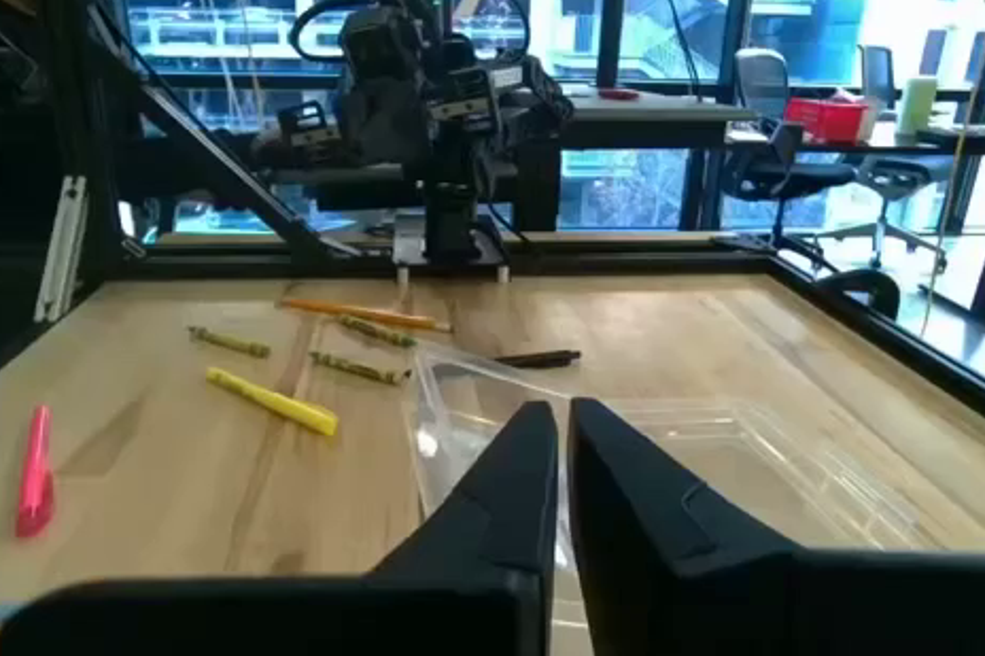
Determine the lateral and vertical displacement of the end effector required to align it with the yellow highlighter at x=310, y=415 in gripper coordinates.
Left by 13.0cm / down by 16.8cm.

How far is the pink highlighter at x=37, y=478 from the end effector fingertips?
38.7cm.

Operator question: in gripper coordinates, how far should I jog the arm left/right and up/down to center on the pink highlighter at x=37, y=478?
Left by 26.4cm / down by 16.5cm.

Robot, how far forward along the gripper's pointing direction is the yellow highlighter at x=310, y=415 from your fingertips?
31.0cm.

